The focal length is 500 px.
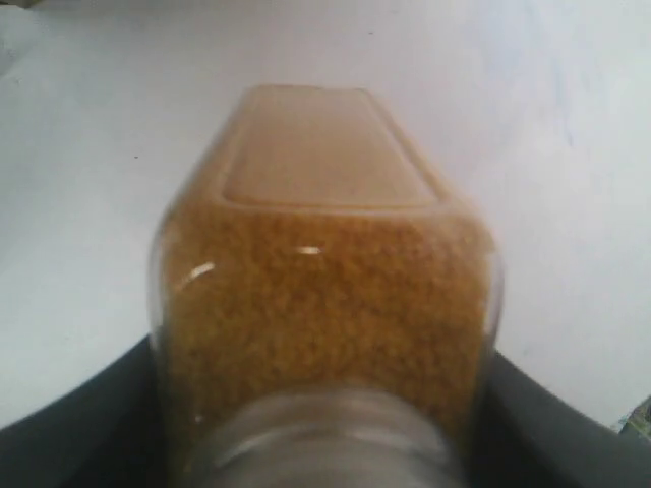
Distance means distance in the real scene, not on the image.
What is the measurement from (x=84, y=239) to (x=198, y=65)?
9.3cm

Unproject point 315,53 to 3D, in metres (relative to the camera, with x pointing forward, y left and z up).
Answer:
(0.235, 0.004, 0.079)

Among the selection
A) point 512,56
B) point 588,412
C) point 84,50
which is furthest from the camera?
point 588,412

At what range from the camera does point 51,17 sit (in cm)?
20.3

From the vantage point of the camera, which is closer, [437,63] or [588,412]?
[437,63]

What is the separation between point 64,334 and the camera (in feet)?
0.768

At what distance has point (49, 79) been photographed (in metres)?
0.212

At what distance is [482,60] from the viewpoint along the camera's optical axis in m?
0.262

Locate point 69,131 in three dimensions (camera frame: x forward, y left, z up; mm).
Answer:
(219, 110, 39)

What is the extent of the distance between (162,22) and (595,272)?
291mm

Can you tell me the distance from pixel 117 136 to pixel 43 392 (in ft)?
0.412

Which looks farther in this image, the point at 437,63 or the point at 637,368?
the point at 637,368

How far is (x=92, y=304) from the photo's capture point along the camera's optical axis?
23.4cm

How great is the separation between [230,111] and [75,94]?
0.065 m

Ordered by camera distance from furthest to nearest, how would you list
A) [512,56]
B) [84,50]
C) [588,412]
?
[588,412] > [512,56] > [84,50]

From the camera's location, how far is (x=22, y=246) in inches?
8.65

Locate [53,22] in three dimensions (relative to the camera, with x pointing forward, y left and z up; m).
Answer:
(0.204, 0.109, 0.080)

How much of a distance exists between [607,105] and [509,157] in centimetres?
6.9

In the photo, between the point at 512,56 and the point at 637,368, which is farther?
the point at 637,368

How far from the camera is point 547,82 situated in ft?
0.909

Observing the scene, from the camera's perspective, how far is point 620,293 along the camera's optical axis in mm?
335

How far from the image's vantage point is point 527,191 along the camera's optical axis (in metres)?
0.292

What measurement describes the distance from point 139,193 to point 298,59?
0.314ft
